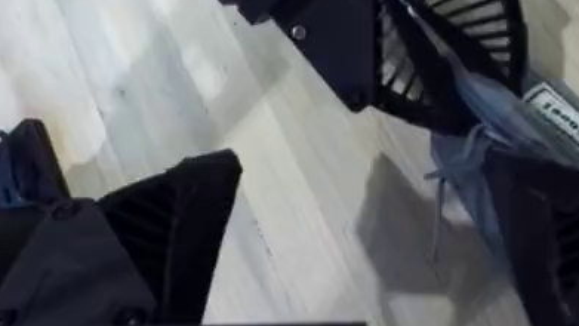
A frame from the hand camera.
Can you tell how far pixel [48, 89] is from the camera?
The depth is 18.8 in.

From this vantage point, how far off is pixel [452, 43]?
The camera is 8.2 in from pixel [452, 43].

Pixel [249, 245] is how far from the camera?
14.5 in, roughly.

What distance separates pixel [165, 119] from the camera?
Its depth is about 16.0 in.

For my depth test, please say which of pixel [317, 185] and pixel [206, 188] is the farther object.
My answer is pixel [317, 185].

how about pixel [397, 113], is it farther than 12 in from the camera
Yes or no?
No.

